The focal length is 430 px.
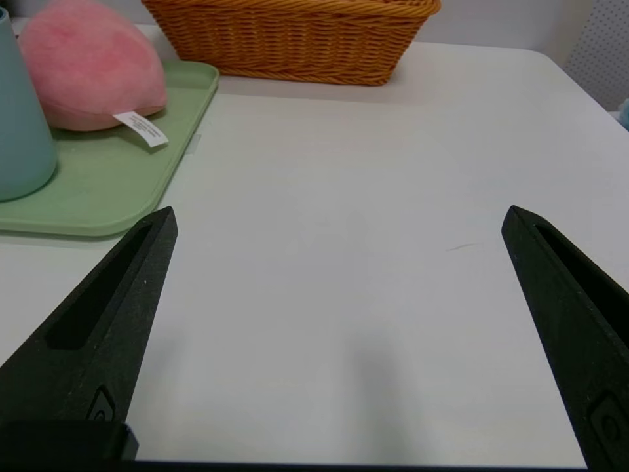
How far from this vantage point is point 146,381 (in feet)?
0.627

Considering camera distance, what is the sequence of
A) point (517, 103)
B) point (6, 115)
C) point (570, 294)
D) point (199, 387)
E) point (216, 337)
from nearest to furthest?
point (570, 294), point (199, 387), point (216, 337), point (6, 115), point (517, 103)

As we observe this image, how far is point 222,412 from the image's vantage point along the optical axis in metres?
0.183

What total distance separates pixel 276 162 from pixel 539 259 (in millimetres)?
256

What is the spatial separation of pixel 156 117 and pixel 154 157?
0.065 m

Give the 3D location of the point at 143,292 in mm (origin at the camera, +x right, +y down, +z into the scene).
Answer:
(-38, 13, 93)

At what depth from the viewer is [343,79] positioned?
44.7cm

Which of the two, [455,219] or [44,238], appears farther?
[455,219]

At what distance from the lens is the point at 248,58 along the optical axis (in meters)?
0.435

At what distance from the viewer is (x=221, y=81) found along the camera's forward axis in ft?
1.448

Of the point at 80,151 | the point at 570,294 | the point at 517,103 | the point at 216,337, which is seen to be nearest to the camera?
the point at 570,294

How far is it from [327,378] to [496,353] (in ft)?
0.285

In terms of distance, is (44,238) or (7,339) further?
(44,238)

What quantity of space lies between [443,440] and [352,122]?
284 millimetres

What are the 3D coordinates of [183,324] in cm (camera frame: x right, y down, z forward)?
(-6.7, 4.6, 21.6)

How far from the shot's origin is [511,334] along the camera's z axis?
8.83 inches

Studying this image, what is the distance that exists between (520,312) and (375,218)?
10.5cm

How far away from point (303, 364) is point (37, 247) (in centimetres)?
17.6

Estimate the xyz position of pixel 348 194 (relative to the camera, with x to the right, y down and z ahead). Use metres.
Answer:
(0.024, -0.030, 0.309)

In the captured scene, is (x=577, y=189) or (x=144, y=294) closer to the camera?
(x=144, y=294)

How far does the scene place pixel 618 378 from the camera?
0.072m

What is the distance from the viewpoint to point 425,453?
6.92 inches

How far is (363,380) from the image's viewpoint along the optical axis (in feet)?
0.653
